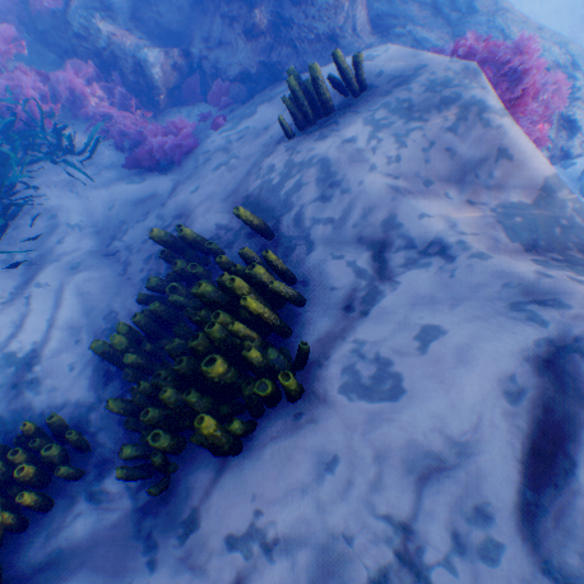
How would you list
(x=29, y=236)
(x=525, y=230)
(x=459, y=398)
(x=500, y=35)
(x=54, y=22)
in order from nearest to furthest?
(x=459, y=398), (x=525, y=230), (x=29, y=236), (x=500, y=35), (x=54, y=22)

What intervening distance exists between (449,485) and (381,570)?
591 millimetres

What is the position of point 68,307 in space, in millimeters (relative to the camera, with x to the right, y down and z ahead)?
(-2915, 191, 5295)

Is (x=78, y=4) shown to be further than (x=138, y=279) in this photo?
Yes

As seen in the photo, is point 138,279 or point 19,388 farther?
point 138,279

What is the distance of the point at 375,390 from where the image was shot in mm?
2982

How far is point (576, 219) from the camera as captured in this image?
3702mm

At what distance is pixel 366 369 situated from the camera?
10.3ft

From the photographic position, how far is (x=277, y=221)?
4564mm

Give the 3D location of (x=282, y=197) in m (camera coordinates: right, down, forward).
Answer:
(-0.11, -1.10, 4.62)

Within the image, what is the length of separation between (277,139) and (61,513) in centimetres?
469

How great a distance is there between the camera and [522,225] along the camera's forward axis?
11.8 feet

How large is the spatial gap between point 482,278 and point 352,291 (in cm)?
106

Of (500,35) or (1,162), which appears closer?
(1,162)

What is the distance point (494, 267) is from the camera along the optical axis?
3245 millimetres

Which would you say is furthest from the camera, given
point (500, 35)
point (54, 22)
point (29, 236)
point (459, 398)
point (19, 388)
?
point (54, 22)

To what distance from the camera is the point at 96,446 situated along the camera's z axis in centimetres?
392

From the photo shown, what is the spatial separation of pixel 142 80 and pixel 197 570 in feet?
28.0

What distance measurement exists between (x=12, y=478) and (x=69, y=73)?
24.9 ft

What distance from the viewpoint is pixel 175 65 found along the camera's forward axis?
7.97 m

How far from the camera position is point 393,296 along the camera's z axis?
3.45 metres

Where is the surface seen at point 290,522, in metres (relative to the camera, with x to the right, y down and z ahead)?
(-0.01, 1.43, 2.66)

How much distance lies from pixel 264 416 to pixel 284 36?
7.40m
